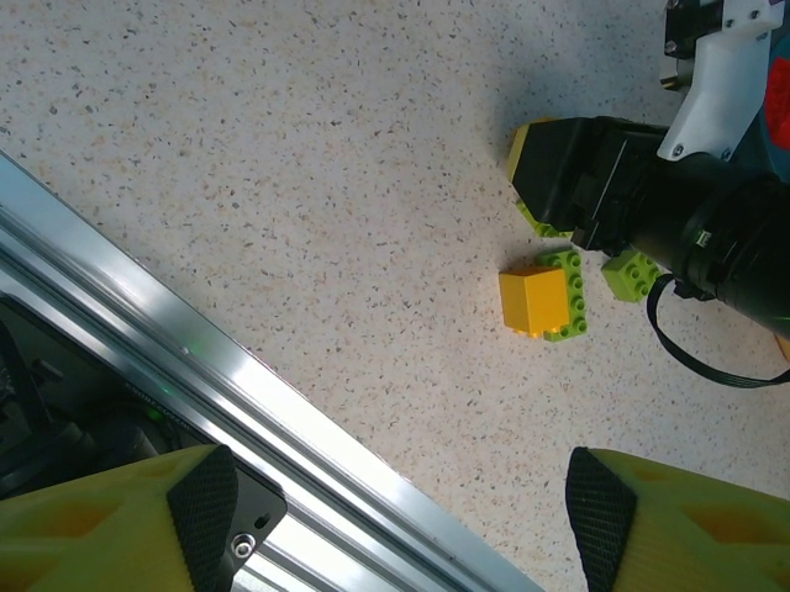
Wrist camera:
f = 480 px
Answer left or right: which side of the hand is the yellow lego near (533, 290) on in the photo?
Answer: Right.
Right or left: which way would the small light green brick near (632, 274) need to move to be horizontally centred in the frame?
Answer: Left.
Moving forward 20in, would the gripper's fingertips stop short of the yellow lego near (533, 290)? True or false?
Answer: False.
